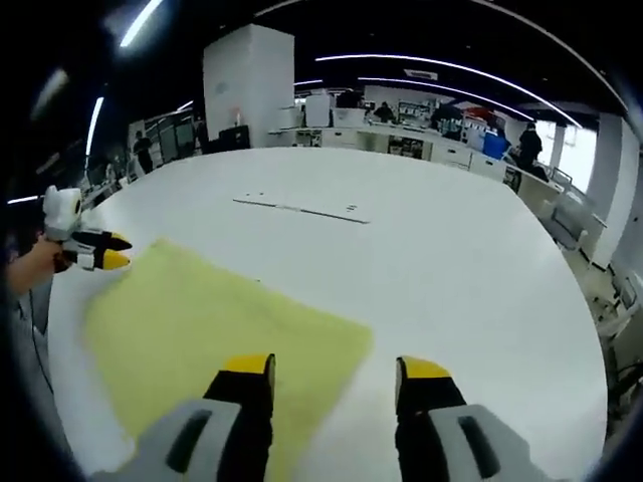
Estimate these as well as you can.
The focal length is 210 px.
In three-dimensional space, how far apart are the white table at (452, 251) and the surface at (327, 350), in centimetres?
Around 22 cm, point to point.
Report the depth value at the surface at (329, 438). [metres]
The surface at (329, 438) sits about 0.11 m away.
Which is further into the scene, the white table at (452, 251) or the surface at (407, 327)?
I'd go with the white table at (452, 251).
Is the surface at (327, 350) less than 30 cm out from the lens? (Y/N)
Y
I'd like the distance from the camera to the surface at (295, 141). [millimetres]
Around 2648 mm.
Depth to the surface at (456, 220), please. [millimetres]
That's 333 mm.
